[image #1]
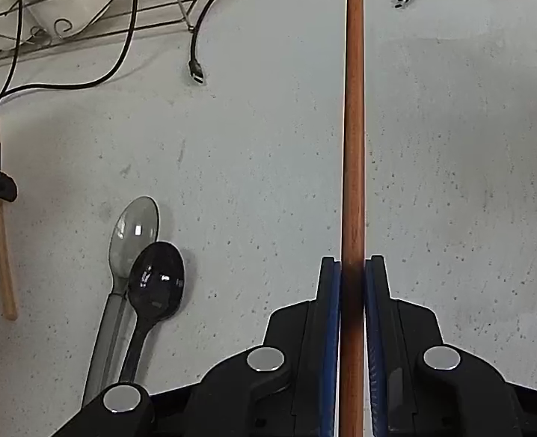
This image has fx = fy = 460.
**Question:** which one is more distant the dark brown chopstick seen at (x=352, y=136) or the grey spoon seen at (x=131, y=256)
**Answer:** The grey spoon is the farther one.

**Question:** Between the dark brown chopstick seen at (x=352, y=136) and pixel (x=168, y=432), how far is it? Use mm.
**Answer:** Just about 96 millimeters.

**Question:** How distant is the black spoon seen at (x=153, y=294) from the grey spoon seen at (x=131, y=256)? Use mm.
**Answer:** Estimated: 31 millimeters.

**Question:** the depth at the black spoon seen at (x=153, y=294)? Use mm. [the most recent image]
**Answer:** It's 234 millimeters away.

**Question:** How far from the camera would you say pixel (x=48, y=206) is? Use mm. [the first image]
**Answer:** Around 311 millimeters.

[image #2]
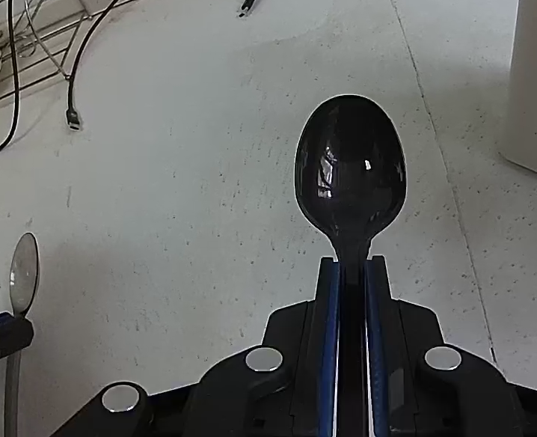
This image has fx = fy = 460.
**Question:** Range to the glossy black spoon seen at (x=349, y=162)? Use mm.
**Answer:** About 128 millimeters from the camera.

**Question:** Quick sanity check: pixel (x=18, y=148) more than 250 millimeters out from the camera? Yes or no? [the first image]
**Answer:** Yes

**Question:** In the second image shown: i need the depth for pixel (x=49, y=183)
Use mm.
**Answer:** It's 333 millimeters away.

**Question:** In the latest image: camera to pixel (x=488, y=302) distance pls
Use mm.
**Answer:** Roughly 194 millimeters.

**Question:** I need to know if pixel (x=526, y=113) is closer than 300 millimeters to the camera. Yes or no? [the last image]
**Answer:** Yes

